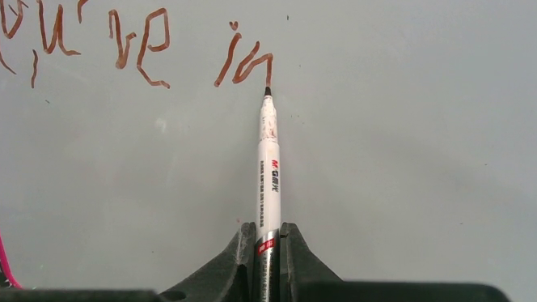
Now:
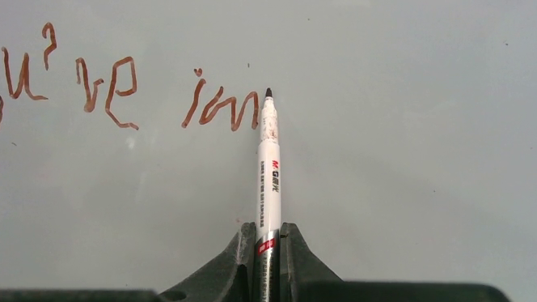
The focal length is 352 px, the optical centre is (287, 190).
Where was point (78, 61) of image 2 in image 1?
[111, 13]
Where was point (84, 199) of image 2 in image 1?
[113, 161]
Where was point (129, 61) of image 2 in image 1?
[163, 13]
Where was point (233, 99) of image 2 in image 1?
[269, 56]
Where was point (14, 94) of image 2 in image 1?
[48, 48]
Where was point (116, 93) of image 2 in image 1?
[148, 48]
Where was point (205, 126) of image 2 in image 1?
[239, 85]
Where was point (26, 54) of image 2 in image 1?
[60, 6]
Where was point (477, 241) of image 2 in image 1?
[532, 224]
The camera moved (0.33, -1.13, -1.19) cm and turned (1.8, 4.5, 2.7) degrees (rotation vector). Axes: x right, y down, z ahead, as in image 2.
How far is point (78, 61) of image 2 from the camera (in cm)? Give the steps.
Same point in image 1: (111, 13)
Lens distortion: small
With the camera's turn undone = (111, 13) rotated by (-1.8, -4.5, -2.7) degrees = (70, 28)
Shift in y = 28 − 61 = -33 px
Pixels from centre = 28 − 190 = -162 px
Depth = (focal length × move down − pixels from centre × move ahead) ÷ shift = (352 × (-1.13) − (-162) × (-1.19)) ÷ (-33) = (-397.76 − 192.78) ÷ (-33) = -590.54 ÷ (-33) = 17.9 cm
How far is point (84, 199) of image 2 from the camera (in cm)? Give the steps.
Same point in image 1: (113, 161)
Lens distortion: small
With the camera's turn undone = (113, 161) rotated by (-1.8, -4.5, -2.7) degrees = (77, 180)
Shift in y = 180 − 199 = -19 px
Pixels from centre = 180 − 190 = -10 px
Depth = (focal length × move down − pixels from centre × move ahead) ÷ shift = (352 × (-1.13) − (-10) × (-1.19)) ÷ (-19) = (-397.76 − 11.9) ÷ (-19) = -409.66 ÷ (-19) = 21.6 cm
